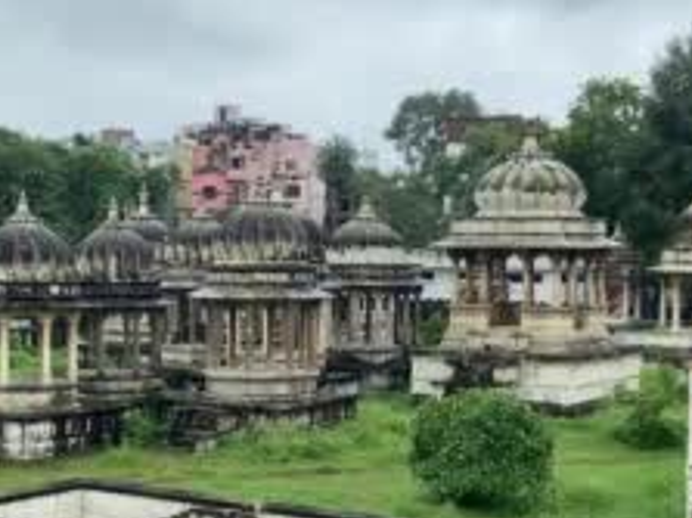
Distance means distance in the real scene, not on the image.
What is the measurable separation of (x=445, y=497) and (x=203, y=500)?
13.6 ft

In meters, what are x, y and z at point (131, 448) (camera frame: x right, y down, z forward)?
(-4.86, 4.30, 34.90)

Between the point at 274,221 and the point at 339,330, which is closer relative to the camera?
the point at 274,221

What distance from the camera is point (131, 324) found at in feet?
134

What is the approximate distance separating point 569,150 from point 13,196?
2429cm

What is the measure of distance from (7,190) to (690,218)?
2762 cm

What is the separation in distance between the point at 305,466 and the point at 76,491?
20.8ft

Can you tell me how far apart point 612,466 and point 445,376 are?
11.5 m

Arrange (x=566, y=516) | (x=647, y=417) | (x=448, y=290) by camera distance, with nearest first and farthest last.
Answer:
(x=566, y=516)
(x=647, y=417)
(x=448, y=290)

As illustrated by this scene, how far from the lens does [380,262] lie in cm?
4972

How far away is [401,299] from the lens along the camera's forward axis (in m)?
50.1

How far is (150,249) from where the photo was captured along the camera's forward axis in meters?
43.4

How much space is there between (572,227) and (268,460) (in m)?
15.0

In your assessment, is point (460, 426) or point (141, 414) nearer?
point (460, 426)

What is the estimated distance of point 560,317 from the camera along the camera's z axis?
142 feet

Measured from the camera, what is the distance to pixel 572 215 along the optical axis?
4460 cm

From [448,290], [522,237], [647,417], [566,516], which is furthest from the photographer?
[448,290]

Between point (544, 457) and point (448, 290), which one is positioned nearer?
point (544, 457)

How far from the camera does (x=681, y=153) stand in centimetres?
6548

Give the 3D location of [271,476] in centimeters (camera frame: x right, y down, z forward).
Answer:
(-148, 432, 3065)

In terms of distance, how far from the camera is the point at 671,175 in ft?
214

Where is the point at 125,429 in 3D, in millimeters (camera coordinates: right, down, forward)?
(-5108, 3954, 35636)

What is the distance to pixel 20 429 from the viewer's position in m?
33.3
